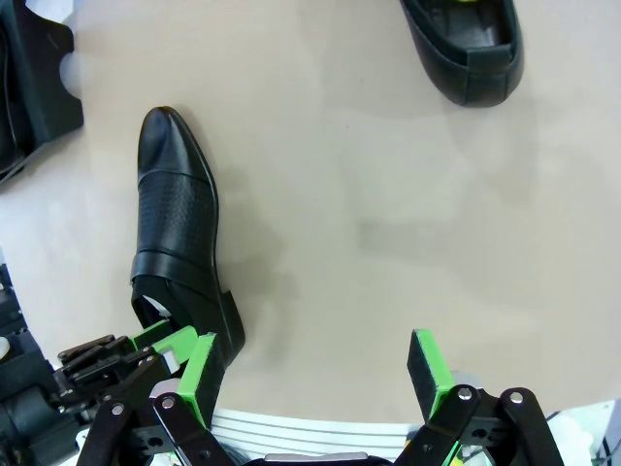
<question>Camera distance of the spot at (190, 130)?</question>
<answer>The spot at (190, 130) has a depth from the camera of 33 centimeters.</answer>
<question>Which would the camera see as farther away: the spot at (180, 407) or the spot at (192, 166)?</question>
<answer>Looking at the spot at (180, 407) and the spot at (192, 166), the one further back is the spot at (192, 166).</answer>
<question>Camera-to-spot at (22, 126) range?</question>
<answer>Along the camera's viewing axis, the spot at (22, 126) is 32 centimeters out.</answer>
<question>Compute the depth of the spot at (190, 249) in camera coordinates.</question>
<answer>The range from the camera to the spot at (190, 249) is 30 centimeters.</answer>
<question>does the spot at (576, 264) sit closer to the lens than the spot at (17, 200) does</question>
<answer>yep</answer>
<question>Length of the straight line joining the spot at (22, 126) and the spot at (190, 249)?</question>
<answer>The spot at (22, 126) and the spot at (190, 249) sit about 30 centimeters from each other.</answer>
